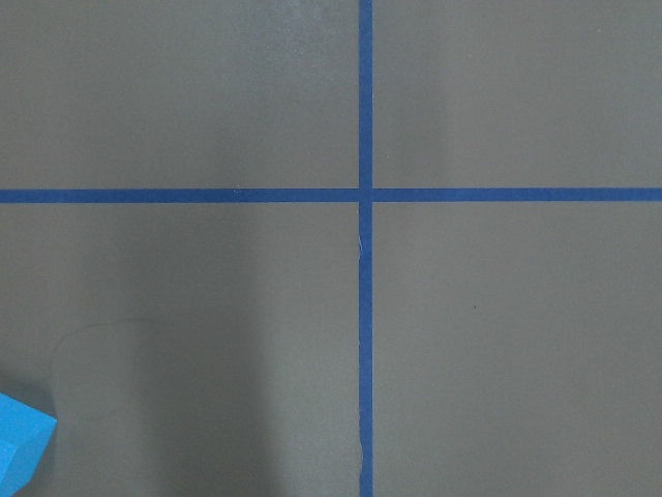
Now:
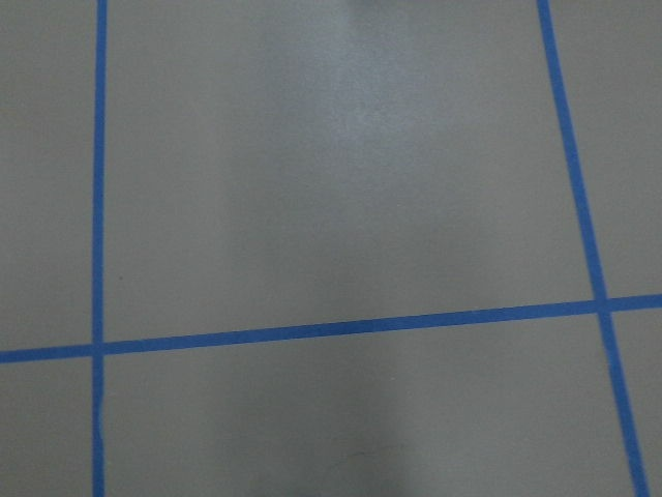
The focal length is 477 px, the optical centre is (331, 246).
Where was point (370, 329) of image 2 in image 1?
[129, 200]
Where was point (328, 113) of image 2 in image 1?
out of view
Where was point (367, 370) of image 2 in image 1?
[122, 242]
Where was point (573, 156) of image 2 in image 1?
[368, 31]
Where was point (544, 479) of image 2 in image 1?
[289, 358]
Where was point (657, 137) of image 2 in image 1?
[458, 19]
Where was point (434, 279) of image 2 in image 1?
[203, 151]
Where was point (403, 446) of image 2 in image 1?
[154, 320]
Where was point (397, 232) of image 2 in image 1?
[168, 96]
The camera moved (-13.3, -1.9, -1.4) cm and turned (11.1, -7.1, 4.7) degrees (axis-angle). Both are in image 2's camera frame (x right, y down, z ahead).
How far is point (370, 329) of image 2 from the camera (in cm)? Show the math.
Same point in image 1: (129, 200)
Lens distortion: small
Corrected for the turn = (129, 200) rotated by (-11.1, 7.1, -4.7) degrees = (196, 306)
Shift in x = 196 - 370 = -174 px
Pixels from centre = 196 - 331 = -135 px
Depth = (focal length * move right - pixels from centre * move ahead) / shift = (477 * (-13.3) - (-135) * (-1.4)) / (-174) = (-6344.1 - 189) / (-174) = -6533.1 / (-174) = 37.5 cm
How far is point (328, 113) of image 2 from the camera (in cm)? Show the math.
Same point in image 1: out of view, so can't triangulate
Depth ~ 40.8 cm
